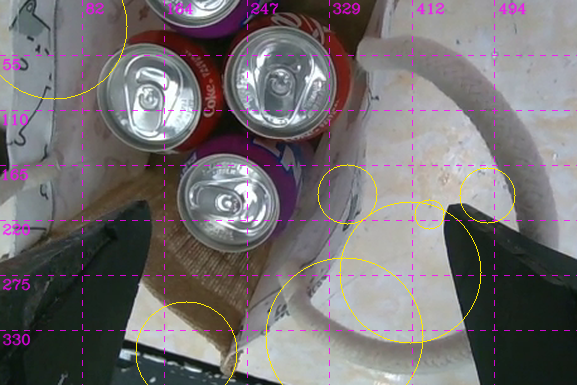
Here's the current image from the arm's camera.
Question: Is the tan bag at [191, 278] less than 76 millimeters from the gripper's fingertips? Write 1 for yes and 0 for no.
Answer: 0

